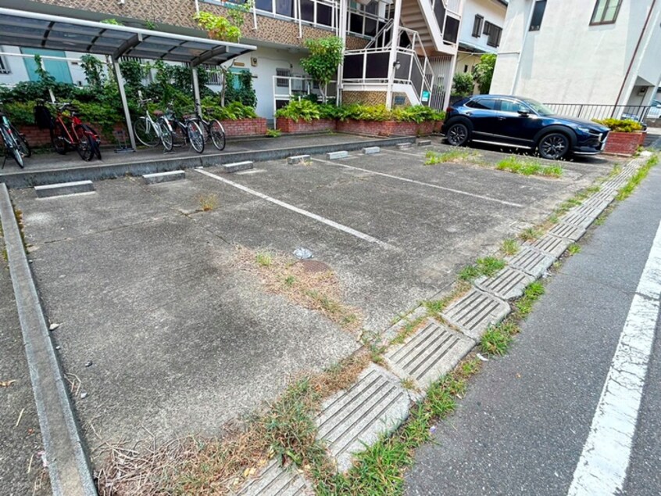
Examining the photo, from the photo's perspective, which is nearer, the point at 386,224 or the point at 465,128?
the point at 386,224

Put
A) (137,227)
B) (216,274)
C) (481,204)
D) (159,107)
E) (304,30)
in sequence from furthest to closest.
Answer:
(304,30) > (159,107) > (481,204) > (137,227) > (216,274)

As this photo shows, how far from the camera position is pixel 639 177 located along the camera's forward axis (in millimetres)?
7090

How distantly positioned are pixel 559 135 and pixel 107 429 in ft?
34.8

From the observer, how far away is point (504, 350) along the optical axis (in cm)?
217

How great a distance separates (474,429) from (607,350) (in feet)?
4.30

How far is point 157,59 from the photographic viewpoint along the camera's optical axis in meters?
7.73

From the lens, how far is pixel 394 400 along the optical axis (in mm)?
1744

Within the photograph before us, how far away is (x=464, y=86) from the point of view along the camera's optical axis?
62.7 ft

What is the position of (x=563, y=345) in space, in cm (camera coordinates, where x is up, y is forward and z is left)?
(-68, 223, -163)

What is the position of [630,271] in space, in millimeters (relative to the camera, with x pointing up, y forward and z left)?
(-240, 3223, -3023)

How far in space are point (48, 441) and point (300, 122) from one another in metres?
11.1

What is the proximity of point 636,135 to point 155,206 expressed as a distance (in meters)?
12.7

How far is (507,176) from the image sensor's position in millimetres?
6828

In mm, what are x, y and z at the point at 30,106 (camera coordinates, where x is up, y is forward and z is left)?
(3020, 6820, 6398)

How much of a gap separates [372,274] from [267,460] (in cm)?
181

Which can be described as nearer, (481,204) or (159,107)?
(481,204)

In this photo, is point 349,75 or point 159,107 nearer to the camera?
point 159,107

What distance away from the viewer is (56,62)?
9.05m

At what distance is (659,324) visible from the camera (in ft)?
8.08

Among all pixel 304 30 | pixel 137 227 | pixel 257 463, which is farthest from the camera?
pixel 304 30

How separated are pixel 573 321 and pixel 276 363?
228cm

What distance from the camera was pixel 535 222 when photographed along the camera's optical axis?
434cm
